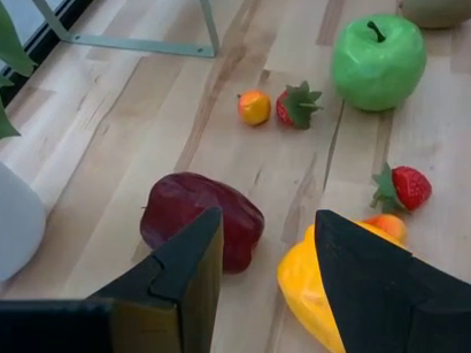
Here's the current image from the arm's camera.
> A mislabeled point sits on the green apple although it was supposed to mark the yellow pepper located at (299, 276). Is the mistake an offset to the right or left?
right
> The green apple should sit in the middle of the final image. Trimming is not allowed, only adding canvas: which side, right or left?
right
